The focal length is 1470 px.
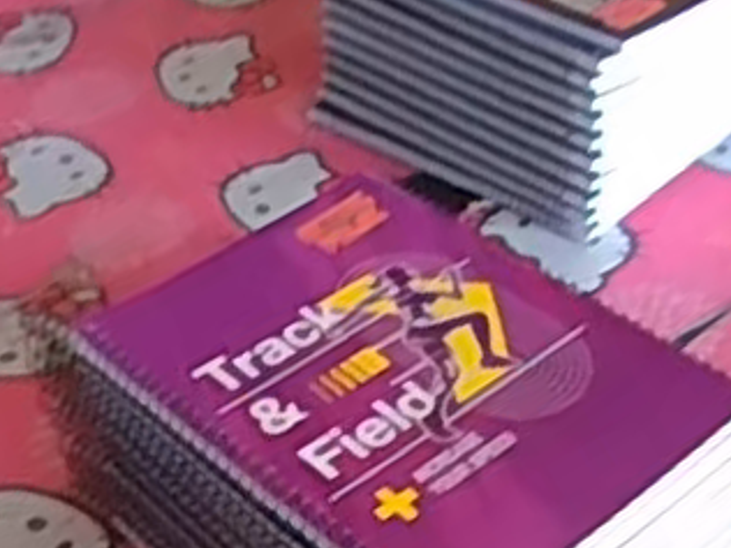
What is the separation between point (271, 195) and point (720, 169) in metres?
0.249

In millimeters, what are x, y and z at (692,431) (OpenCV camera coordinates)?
(107, 51, 481)

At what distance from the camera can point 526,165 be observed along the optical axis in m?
0.763

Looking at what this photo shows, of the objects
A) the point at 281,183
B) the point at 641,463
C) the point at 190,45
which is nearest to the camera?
the point at 641,463

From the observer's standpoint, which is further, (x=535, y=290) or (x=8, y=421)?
(x=8, y=421)

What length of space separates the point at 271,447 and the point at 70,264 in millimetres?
308

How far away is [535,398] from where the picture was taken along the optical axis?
0.502m

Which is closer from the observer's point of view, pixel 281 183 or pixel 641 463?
pixel 641 463

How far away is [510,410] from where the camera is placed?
499 mm

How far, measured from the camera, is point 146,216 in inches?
31.35

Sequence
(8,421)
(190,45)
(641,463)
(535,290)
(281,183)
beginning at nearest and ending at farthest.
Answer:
1. (641,463)
2. (535,290)
3. (8,421)
4. (281,183)
5. (190,45)

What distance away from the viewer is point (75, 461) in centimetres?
59.7

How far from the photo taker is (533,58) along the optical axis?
2.382 ft

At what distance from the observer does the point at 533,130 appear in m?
0.746

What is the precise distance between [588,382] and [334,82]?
0.385m

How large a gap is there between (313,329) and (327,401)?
0.134ft

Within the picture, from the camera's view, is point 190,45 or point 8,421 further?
point 190,45

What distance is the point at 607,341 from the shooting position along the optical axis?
52.3cm

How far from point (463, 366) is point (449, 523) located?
0.243ft

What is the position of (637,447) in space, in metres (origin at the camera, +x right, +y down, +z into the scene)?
(0.087, 0.056, 0.471)

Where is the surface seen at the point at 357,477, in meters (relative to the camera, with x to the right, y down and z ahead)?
(-0.003, 0.066, 0.474)

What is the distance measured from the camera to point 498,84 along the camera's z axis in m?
0.751

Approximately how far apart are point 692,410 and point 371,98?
15.22 inches
